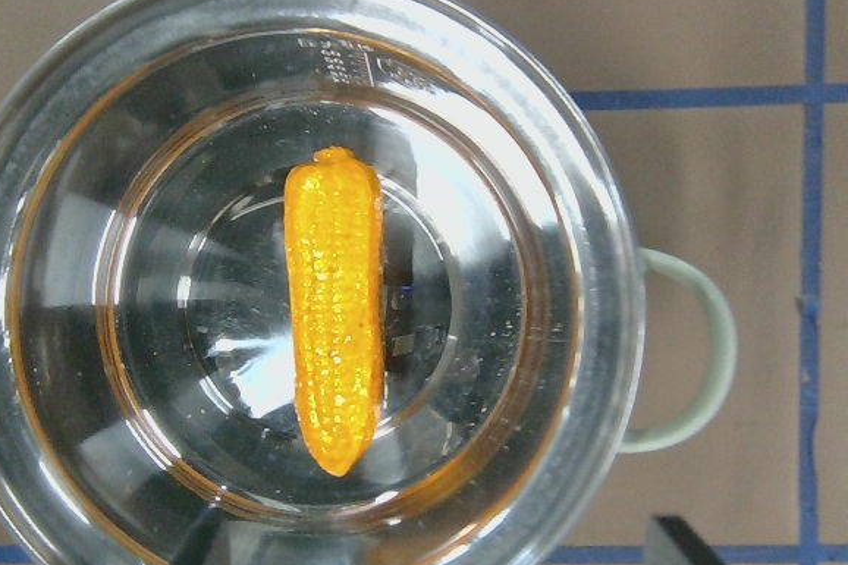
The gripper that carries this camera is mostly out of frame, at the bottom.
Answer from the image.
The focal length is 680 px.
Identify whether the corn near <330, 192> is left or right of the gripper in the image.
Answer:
left
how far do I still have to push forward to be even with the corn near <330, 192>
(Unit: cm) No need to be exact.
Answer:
12 centimetres
